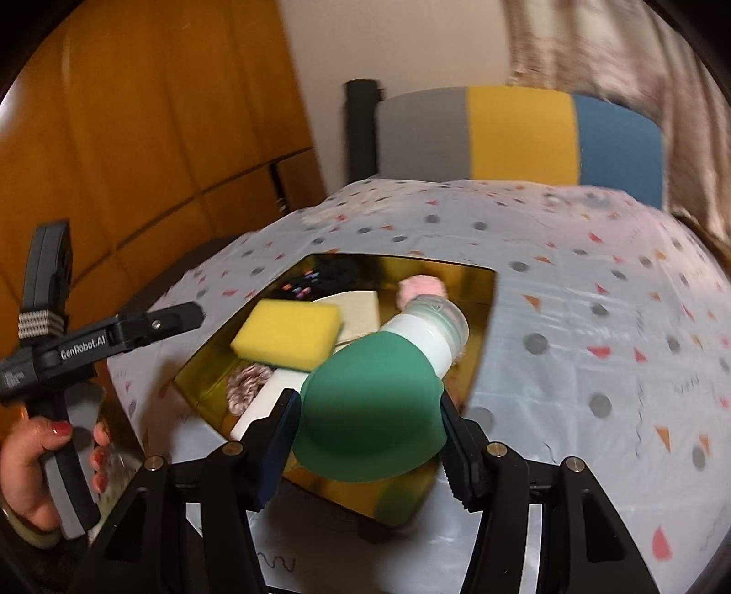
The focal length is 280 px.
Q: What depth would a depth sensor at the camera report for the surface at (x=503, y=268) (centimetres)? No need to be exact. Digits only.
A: 38
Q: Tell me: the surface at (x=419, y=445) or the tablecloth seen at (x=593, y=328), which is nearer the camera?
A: surface at (x=419, y=445)
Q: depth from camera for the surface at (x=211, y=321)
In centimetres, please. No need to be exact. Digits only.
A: 43
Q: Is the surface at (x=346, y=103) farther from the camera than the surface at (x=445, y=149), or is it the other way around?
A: surface at (x=346, y=103)
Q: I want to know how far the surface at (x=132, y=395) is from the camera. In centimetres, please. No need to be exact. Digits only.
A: 33
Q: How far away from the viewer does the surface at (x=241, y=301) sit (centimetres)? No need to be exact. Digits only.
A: 46
